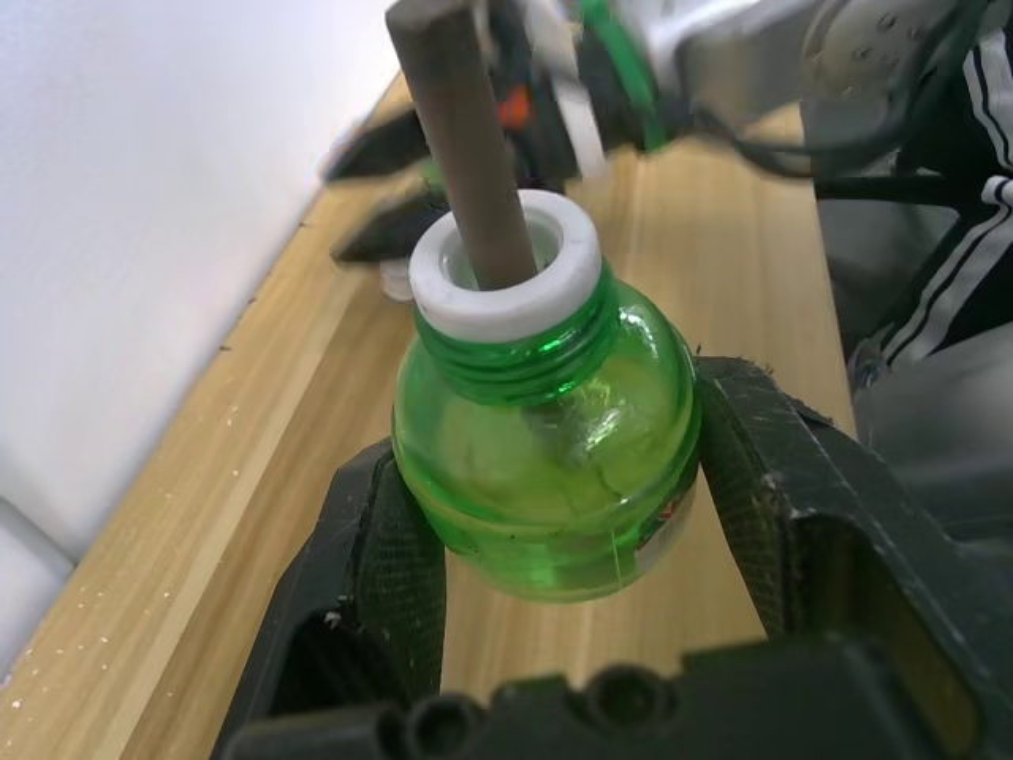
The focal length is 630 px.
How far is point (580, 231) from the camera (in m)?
0.073
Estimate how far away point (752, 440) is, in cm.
7.2
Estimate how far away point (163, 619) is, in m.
0.233
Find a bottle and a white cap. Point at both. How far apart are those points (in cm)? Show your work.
Bottle: pixel (546, 407), depth ≈ 7.6 cm
White cap: pixel (515, 312), depth ≈ 6.6 cm
Difference in the image plane ≈ 1.1 cm
Depth difference = 7.6 - 6.6 = 1.0 cm
Total distance = sqrt(difference in the image plane^2 + depth difference^2) = sqrt(1.1^2 + 1.0^2) = 1.5 cm
